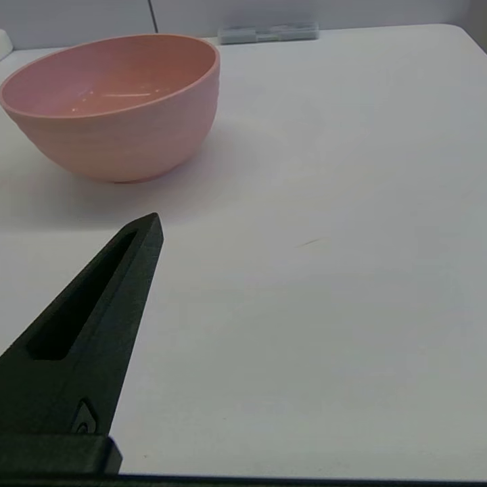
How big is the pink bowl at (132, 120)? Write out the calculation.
Actual size ≈ 14.0 cm
Edges: (15, 122), (216, 99)
Size in pixels = √((216 - 15)² + (122 - 99)²) = 202 px
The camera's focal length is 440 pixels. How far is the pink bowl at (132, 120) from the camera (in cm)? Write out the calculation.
Depth = focal length · actual size / size in pixels = 440 · 14.0 / 202 = 30.5 cm
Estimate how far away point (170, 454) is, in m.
0.223
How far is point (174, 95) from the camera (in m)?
0.298
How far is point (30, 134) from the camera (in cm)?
30.9
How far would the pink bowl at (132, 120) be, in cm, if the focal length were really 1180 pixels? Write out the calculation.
Depth = focal length · actual size / size in pixels = 1180 · 14.0 / 202 = 81.8 cm
